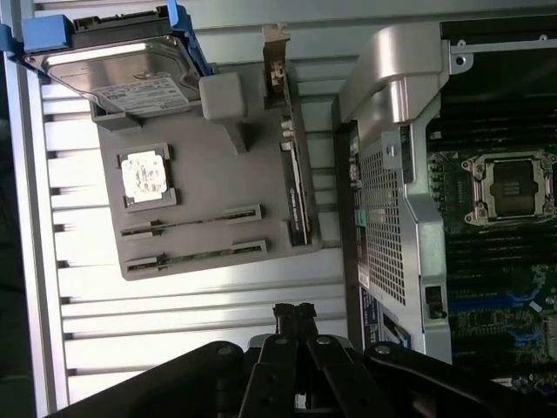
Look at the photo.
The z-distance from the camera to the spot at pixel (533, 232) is 35.5 cm.
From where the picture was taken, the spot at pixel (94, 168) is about 36.8 cm away.
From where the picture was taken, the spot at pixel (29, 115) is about 36.9 cm away.
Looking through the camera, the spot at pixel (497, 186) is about 35.2 cm away.
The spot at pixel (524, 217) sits 35.4 cm from the camera.
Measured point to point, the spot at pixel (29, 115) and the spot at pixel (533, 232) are 55.4 cm apart.
